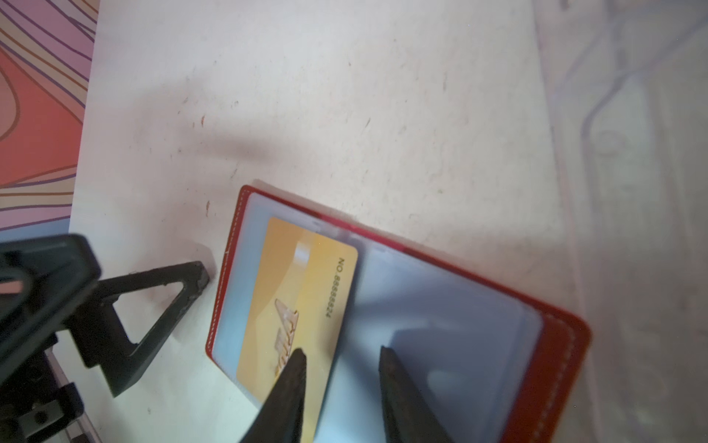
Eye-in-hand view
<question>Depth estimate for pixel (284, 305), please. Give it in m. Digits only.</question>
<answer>0.125</answer>
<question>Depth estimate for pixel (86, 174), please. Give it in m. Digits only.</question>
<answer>0.322</answer>
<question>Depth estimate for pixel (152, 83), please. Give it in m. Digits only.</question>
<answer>0.235</answer>
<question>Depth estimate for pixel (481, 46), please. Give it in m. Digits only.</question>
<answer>0.091</answer>
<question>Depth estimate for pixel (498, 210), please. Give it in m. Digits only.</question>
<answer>0.085</answer>
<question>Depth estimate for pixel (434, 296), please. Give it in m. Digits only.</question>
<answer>0.091</answer>
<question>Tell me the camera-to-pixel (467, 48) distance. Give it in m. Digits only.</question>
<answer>0.094</answer>
